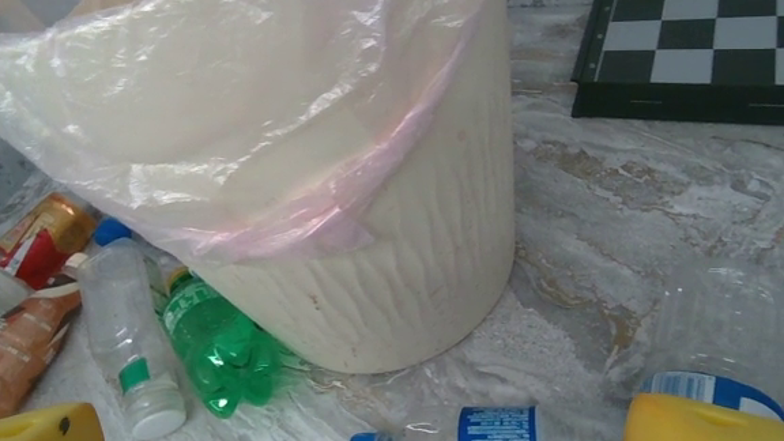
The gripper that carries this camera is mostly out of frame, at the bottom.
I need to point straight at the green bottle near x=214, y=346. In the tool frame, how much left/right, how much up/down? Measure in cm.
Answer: left 9.9, then down 16.0
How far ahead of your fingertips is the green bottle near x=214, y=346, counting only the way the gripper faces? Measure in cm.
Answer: 22.6
